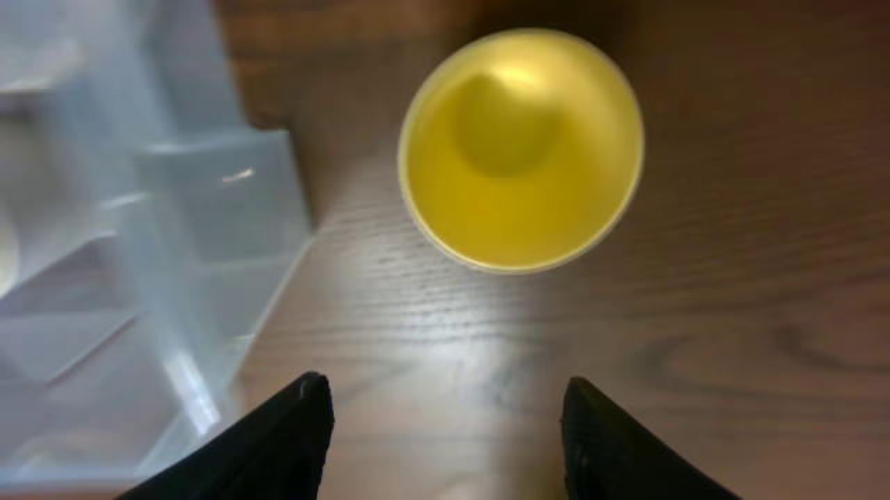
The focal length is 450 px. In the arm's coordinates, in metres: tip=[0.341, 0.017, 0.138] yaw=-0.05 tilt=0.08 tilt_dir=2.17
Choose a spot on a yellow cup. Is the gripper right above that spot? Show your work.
Yellow cup: at (520, 140)
Spot straight below the gripper: (457, 211)
Offset right in the image: about 0.030 m
Offset up in the image: about 0.038 m
Image right, in the arm's axes = (cos(yaw), sin(yaw)) = (cos(-0.05), sin(-0.05)) = (0.999, -0.050)
Image up, in the arm's axes = (-sin(yaw), cos(yaw)) = (0.050, 0.999)
Move = offset right * image right + offset up * image up = 0.030 * (0.999, -0.050) + 0.038 * (0.050, 0.999) = (0.032, 0.036) m
Goal = tip + move = (0.341, 0.017) + (0.032, 0.036) = (0.373, 0.053) m
Distance to move = sqrt(0.032^2 + 0.036^2) = 0.048 m
Lined up (within 0.02 m)? 0.048 >= 0.02, so no
